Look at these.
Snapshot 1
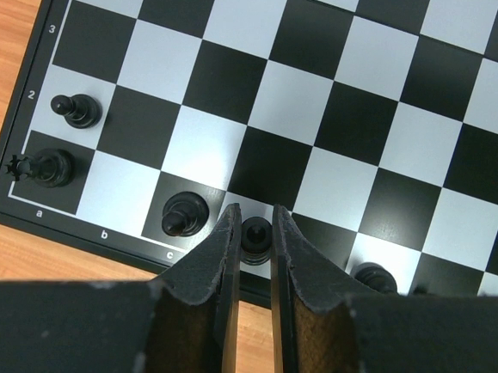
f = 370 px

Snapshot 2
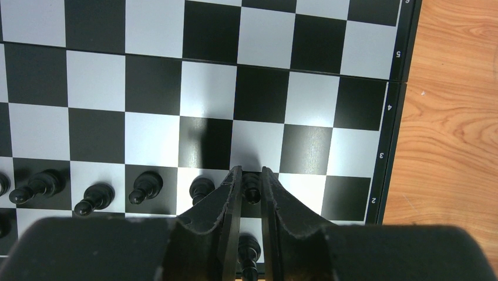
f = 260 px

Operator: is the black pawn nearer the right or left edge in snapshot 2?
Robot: Left
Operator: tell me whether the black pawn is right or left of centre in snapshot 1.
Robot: Left
